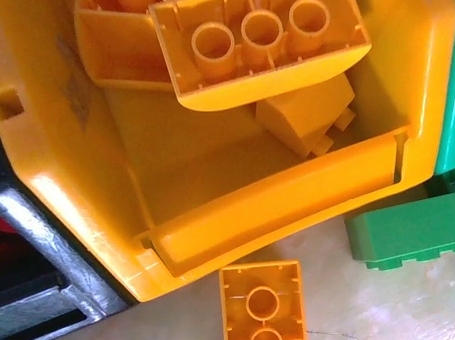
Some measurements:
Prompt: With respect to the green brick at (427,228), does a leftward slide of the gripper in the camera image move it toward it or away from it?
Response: Away from it.

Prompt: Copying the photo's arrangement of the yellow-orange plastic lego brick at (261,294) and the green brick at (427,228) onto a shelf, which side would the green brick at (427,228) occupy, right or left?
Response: Right.

